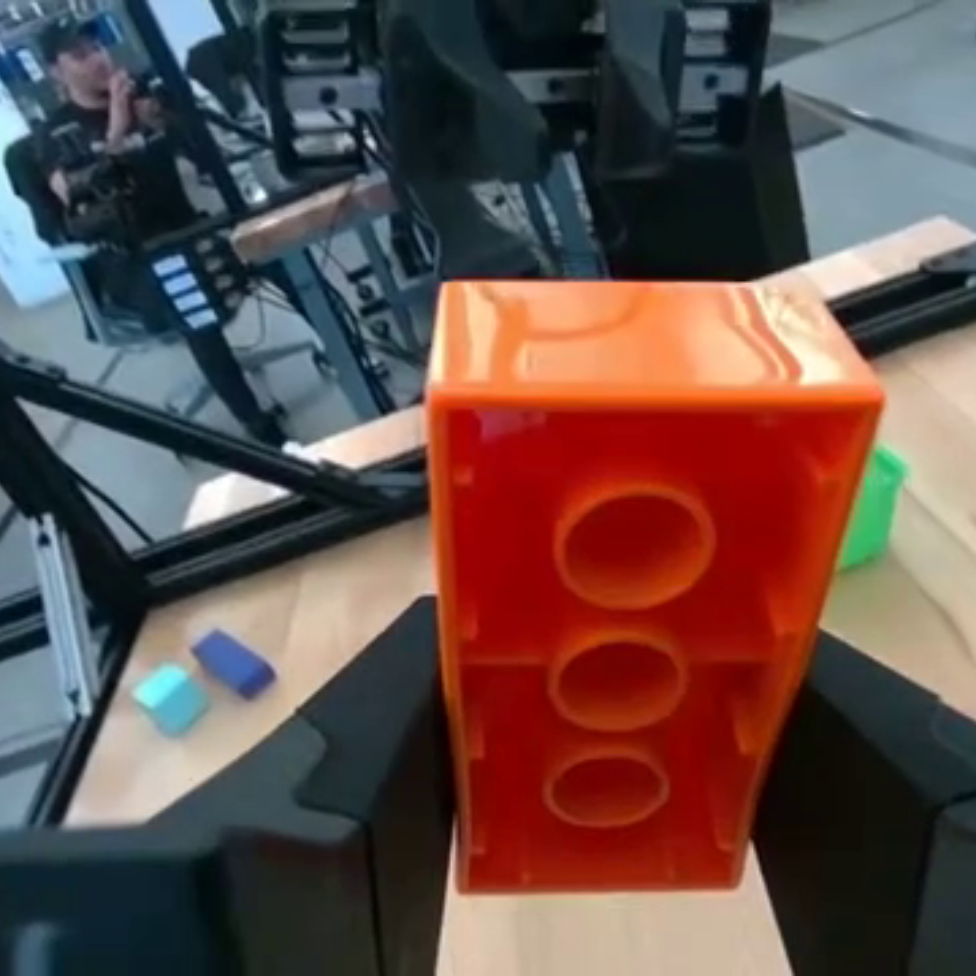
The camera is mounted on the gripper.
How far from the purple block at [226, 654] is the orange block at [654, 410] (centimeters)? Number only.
56.5
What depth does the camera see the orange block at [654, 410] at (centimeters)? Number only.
6.3
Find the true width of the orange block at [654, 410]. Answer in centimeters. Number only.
3.1
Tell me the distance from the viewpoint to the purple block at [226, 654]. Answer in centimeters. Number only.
57.8
